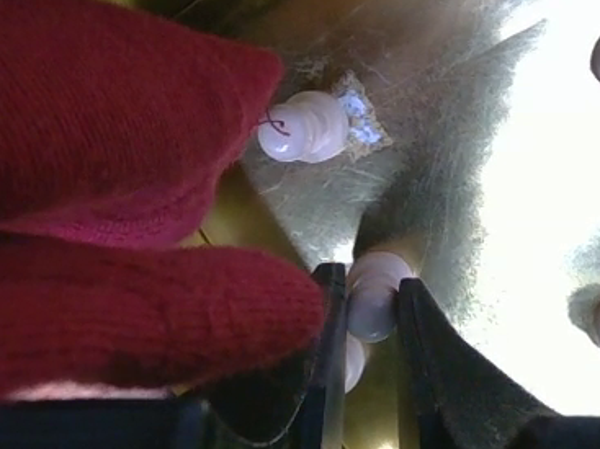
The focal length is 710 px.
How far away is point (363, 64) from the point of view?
0.519ft

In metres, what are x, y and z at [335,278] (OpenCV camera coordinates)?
(0.007, 0.010, 0.135)

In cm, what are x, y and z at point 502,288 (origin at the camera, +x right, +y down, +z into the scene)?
(4.7, 1.5, 16.1)

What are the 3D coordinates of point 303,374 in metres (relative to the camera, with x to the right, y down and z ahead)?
(0.001, 0.018, 0.087)

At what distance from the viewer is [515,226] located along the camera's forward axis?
0.157 m

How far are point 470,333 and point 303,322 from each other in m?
0.081

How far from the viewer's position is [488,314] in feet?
0.534

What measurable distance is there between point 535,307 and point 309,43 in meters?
0.080

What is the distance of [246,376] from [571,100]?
3.95 inches

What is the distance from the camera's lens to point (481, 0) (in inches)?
5.86

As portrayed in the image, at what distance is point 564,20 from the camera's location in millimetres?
145

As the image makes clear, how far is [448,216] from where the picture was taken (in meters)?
0.161

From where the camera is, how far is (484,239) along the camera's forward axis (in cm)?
15.9

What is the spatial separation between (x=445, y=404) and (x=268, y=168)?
100mm

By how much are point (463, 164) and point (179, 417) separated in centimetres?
13.2

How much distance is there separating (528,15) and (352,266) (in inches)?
2.76

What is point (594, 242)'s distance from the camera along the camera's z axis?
15.3cm

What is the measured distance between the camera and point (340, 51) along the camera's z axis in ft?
0.521
